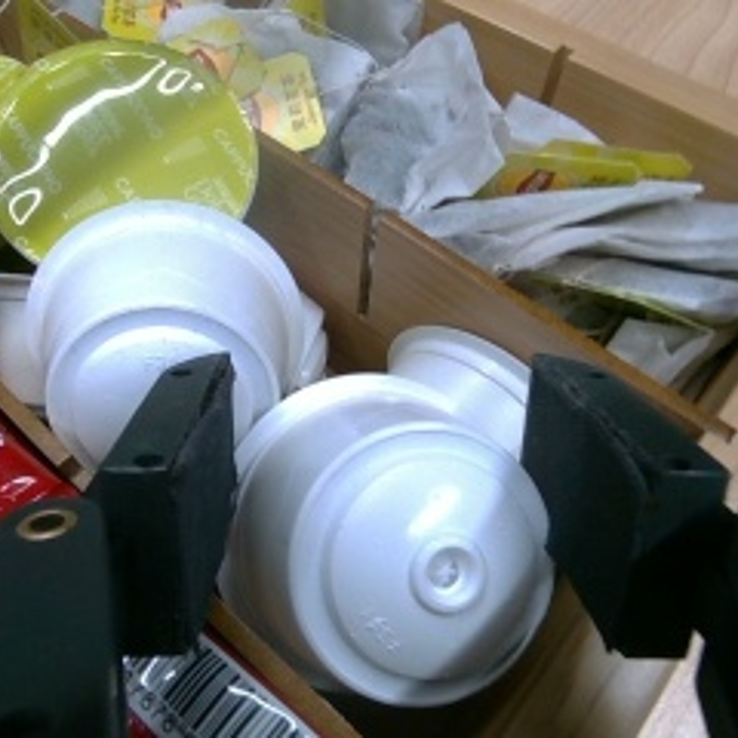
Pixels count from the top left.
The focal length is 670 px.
If I tell you to grab whichever is farther left in the image, which do you take, the lid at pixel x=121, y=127 or the white cup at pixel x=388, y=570? Format: JSON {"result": "the lid"}
To slide the lid to the horizontal centre of the photo, which way should it move, left or right? Format: JSON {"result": "right"}
A curtain is lowered over the photo from its top edge. Which of the lid or the white cup gets covered first? Format: JSON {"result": "the lid"}
